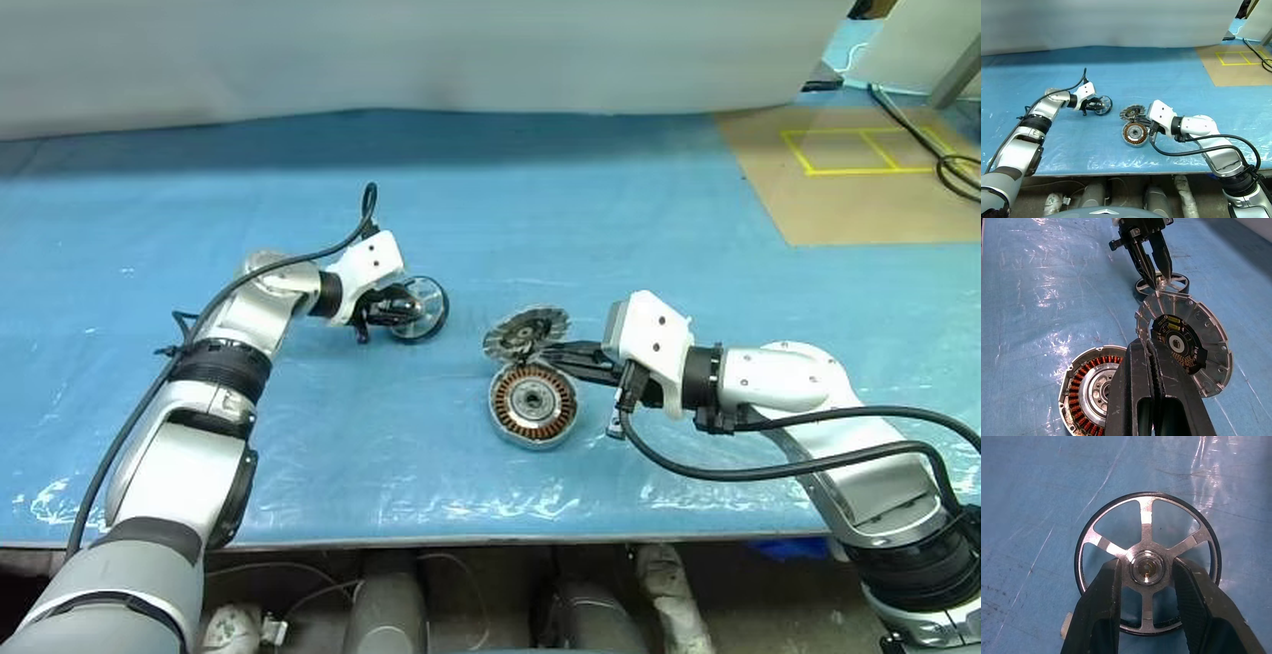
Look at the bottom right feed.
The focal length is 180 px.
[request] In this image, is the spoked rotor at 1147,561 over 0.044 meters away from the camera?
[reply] Yep
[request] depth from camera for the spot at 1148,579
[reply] 0.094 meters
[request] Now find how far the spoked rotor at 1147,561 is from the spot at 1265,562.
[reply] 0.082 meters
